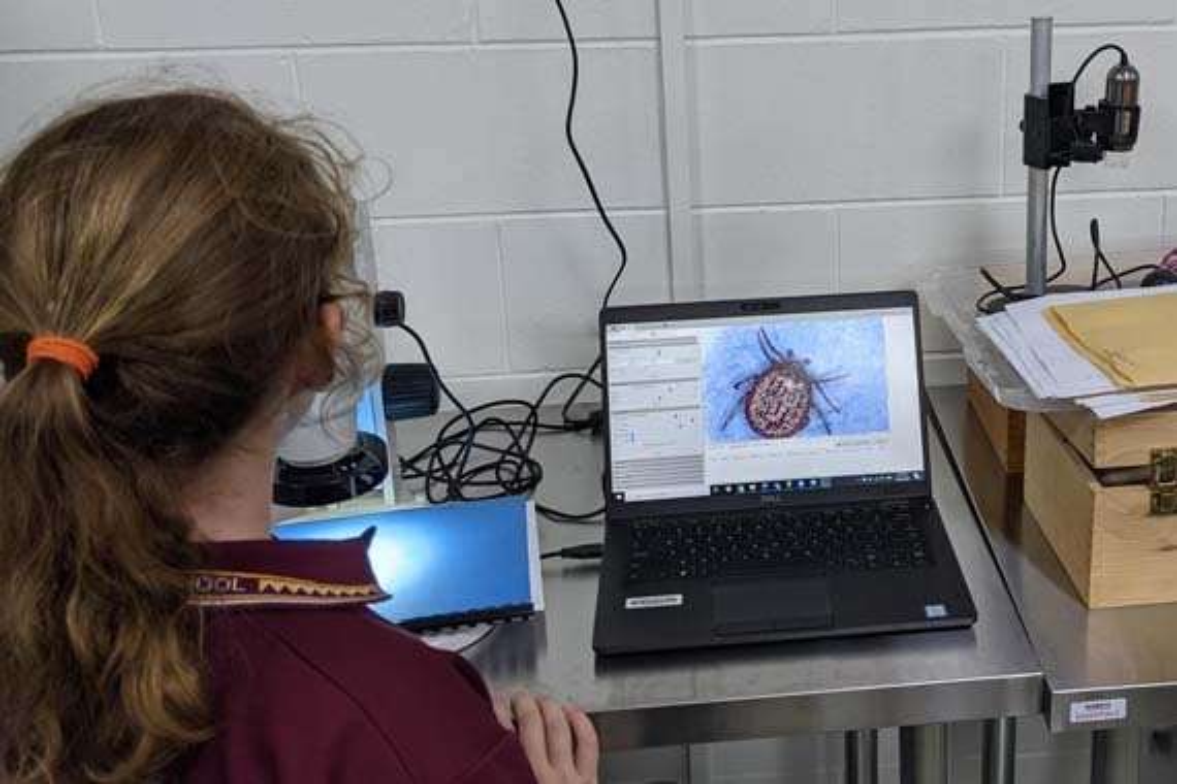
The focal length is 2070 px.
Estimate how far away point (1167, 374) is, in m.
1.758
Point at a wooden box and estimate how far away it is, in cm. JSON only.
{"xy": [1000, 426], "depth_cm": 207.4}
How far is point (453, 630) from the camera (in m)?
1.824
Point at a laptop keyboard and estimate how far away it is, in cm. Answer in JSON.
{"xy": [777, 543], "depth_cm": 189.4}
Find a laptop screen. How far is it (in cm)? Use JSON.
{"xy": [762, 403], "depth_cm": 197.4}
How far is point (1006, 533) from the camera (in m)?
1.955
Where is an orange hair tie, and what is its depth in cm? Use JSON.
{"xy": [62, 353], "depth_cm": 139.2}
